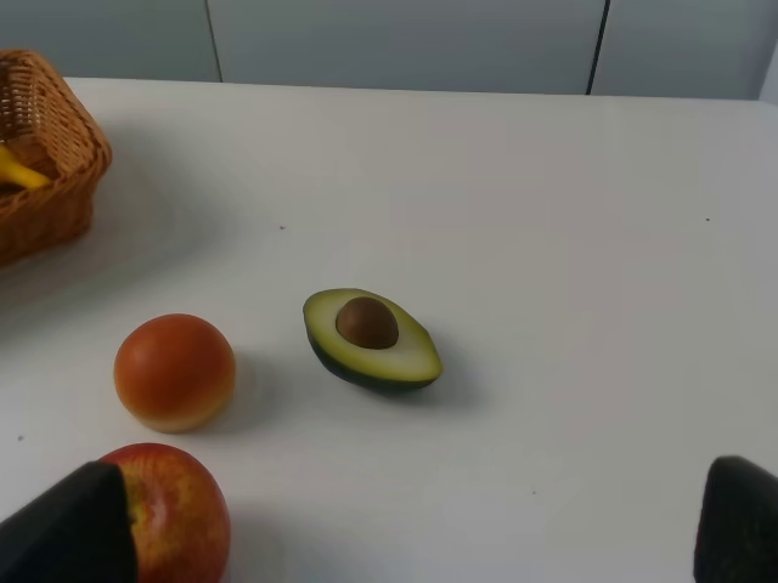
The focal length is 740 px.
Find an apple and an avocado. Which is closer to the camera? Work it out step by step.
Apple: at (176, 507), depth ≈ 32.2 cm
Avocado: at (366, 339), depth ≈ 42.5 cm
Depths: 32.2 < 42.5
Closer to the camera: apple
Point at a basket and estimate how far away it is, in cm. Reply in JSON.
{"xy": [46, 128], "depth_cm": 59.1}
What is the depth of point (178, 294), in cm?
51.1
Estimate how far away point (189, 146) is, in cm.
61.7
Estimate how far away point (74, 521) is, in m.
0.100
